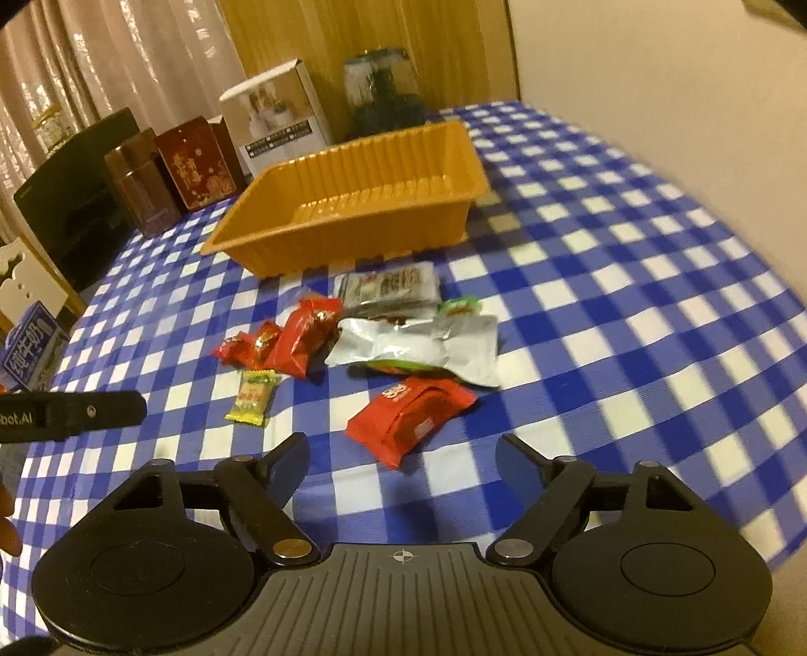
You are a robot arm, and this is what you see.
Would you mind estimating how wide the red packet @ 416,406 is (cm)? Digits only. 3.5
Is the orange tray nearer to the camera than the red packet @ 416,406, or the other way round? red packet
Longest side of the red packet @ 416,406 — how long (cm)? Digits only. 6.5
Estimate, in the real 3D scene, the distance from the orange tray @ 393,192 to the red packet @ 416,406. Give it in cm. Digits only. 32.4
